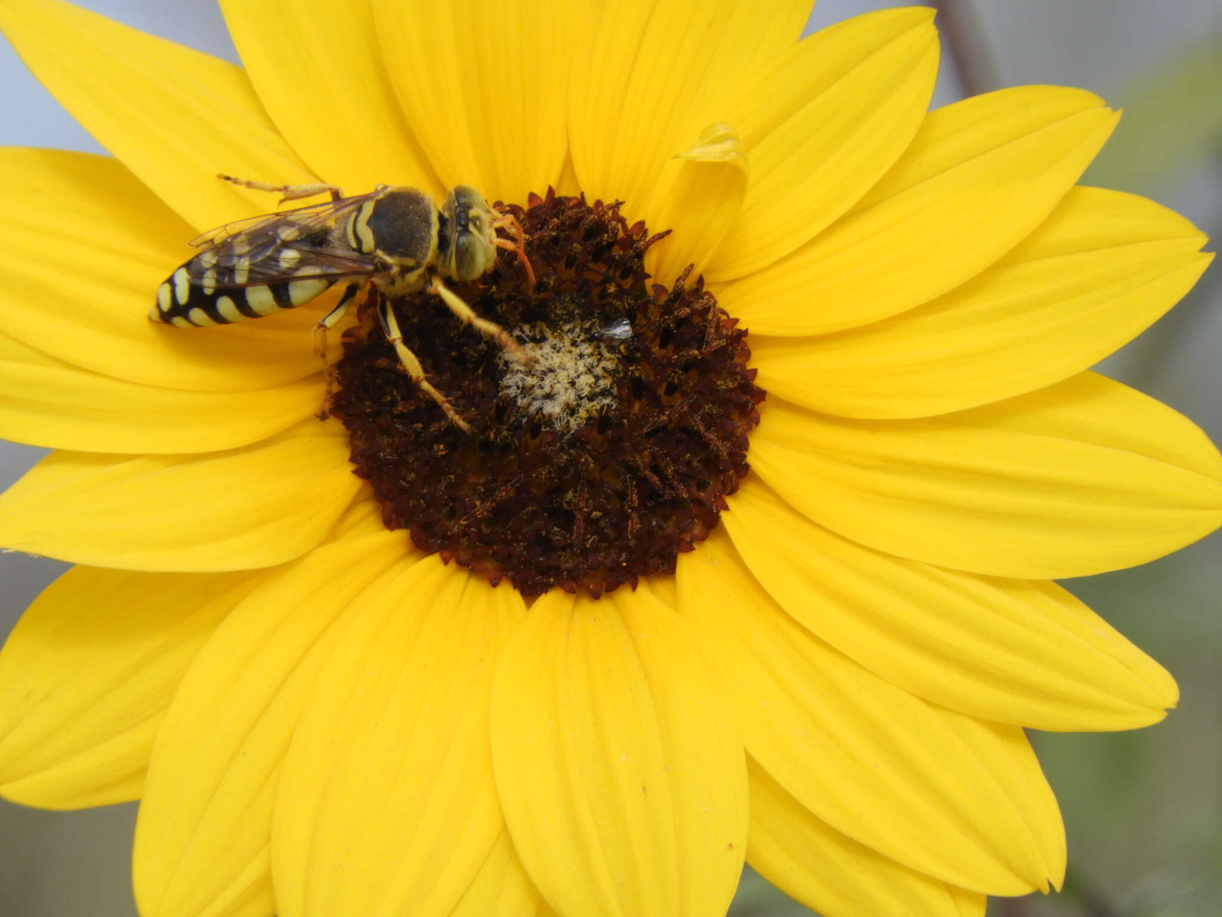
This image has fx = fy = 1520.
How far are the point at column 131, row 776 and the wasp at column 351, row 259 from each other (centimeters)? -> 2.6
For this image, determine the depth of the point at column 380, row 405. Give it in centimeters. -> 7.8
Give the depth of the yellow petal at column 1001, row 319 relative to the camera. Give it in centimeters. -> 7.3
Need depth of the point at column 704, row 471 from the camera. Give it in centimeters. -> 7.8
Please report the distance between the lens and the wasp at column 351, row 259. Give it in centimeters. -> 7.3
